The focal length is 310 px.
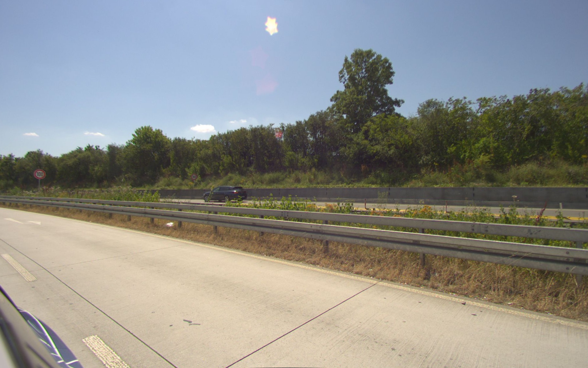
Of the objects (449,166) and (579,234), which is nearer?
(579,234)

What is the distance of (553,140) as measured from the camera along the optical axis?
61.8ft

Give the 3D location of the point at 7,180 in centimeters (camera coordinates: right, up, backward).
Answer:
(-6978, 62, -7558)

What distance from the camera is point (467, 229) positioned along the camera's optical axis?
4.70 m

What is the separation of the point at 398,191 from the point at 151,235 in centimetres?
1644

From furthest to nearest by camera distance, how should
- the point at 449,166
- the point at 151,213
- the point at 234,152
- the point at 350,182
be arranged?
the point at 234,152
the point at 350,182
the point at 449,166
the point at 151,213

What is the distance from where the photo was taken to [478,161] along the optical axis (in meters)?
19.6

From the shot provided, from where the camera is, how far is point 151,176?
42907 mm

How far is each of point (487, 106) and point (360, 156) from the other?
928 centimetres

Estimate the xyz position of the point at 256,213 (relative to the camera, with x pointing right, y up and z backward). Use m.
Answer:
(-0.84, -0.77, -7.80)

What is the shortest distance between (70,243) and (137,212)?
11.3 feet

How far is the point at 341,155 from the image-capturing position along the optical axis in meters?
26.8

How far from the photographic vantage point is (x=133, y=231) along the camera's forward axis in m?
10.7

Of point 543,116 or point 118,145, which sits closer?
point 543,116

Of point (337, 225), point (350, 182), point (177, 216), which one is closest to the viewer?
point (337, 225)

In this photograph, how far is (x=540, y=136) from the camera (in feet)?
62.5

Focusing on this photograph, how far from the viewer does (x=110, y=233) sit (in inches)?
402

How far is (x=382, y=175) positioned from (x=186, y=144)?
92.0 feet

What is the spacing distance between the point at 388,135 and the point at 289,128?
12.0m

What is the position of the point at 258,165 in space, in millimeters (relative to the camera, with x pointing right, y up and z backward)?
(-3335, 1799, -32792)

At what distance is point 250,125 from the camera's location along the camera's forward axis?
3333 cm

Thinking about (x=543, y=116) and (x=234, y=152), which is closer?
(x=543, y=116)

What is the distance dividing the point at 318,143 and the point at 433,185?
13.0 meters
